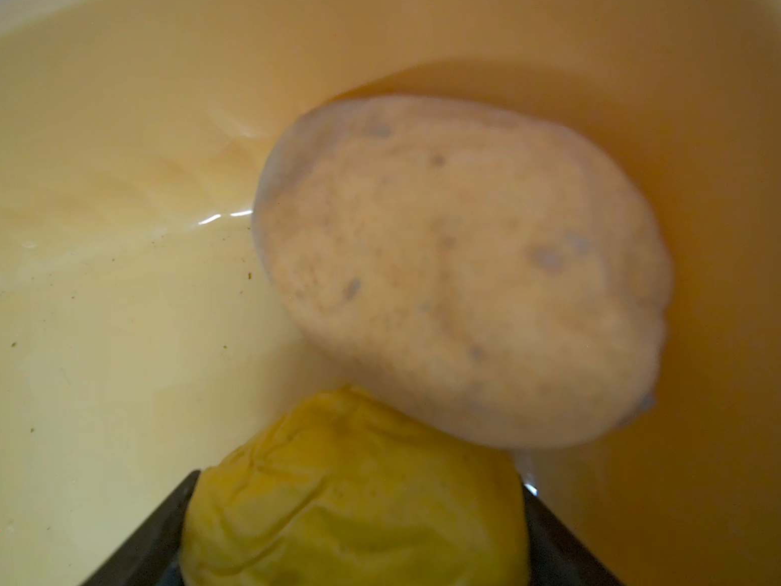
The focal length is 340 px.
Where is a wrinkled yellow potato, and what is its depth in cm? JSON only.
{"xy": [357, 521], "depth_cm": 6.0}
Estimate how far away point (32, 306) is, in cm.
14.2
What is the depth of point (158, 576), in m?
0.06
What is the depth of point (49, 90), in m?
0.08
